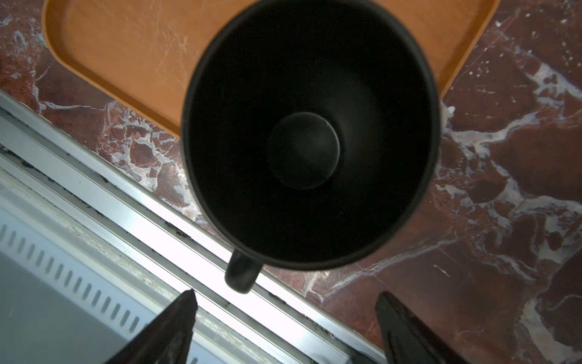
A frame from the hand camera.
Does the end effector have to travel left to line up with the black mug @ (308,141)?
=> no
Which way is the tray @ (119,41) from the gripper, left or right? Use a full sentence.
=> With respect to the fingers, the tray @ (119,41) is located on the left.
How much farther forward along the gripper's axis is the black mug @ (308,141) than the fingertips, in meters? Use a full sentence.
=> To be level with the black mug @ (308,141), the gripper must still advance 0.094 meters.
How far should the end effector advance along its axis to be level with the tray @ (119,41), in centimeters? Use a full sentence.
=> Along the tool axis, the tray @ (119,41) sits beyond the tool tip by 14.9 centimeters.
